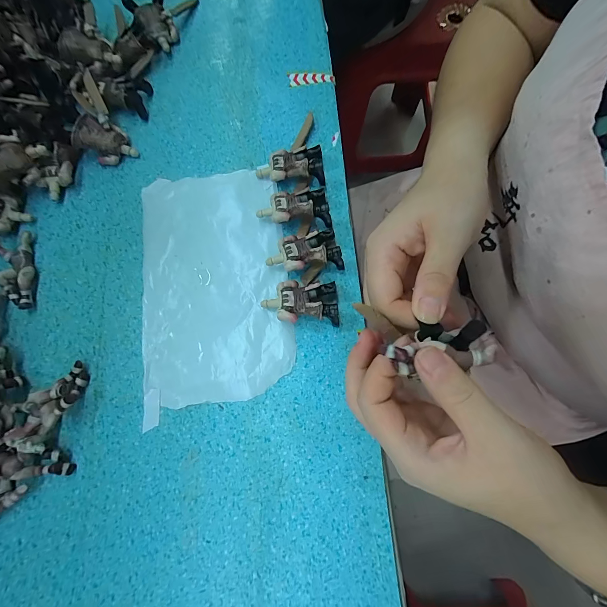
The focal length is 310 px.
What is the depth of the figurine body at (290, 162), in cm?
27.2
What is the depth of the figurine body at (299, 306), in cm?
24.5
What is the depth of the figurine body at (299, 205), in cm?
26.2
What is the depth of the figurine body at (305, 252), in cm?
25.3
